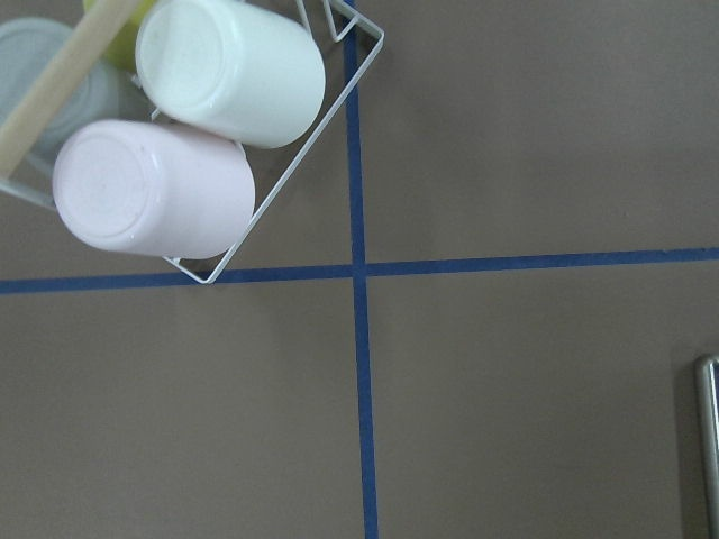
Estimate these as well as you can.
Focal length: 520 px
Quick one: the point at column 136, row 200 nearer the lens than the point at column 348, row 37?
Yes
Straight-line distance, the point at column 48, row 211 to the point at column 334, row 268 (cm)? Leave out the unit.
21.7
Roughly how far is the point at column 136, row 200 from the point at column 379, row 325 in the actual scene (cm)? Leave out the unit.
20.9
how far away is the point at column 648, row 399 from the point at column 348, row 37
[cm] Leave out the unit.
35.7
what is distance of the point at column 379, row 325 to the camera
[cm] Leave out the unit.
39.0
